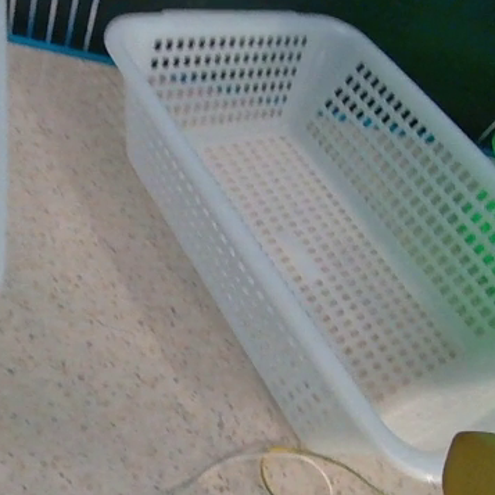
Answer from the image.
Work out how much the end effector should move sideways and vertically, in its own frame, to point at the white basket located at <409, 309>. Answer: Right: 7.6 in and down: 6.5 in.
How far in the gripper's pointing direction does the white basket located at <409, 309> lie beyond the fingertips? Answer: 12.4 in.
